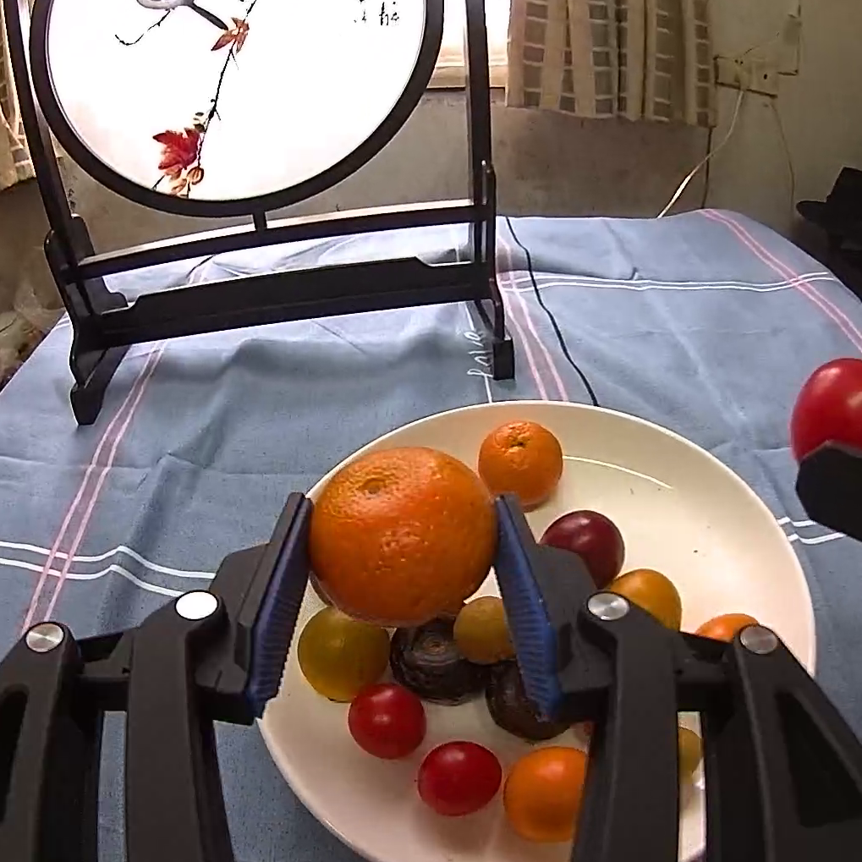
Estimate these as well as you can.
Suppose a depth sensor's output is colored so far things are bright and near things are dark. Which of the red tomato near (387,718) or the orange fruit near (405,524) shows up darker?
The orange fruit.
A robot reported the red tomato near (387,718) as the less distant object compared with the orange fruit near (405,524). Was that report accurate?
No.
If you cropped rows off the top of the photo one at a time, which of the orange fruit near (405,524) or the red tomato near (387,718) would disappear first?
The orange fruit.
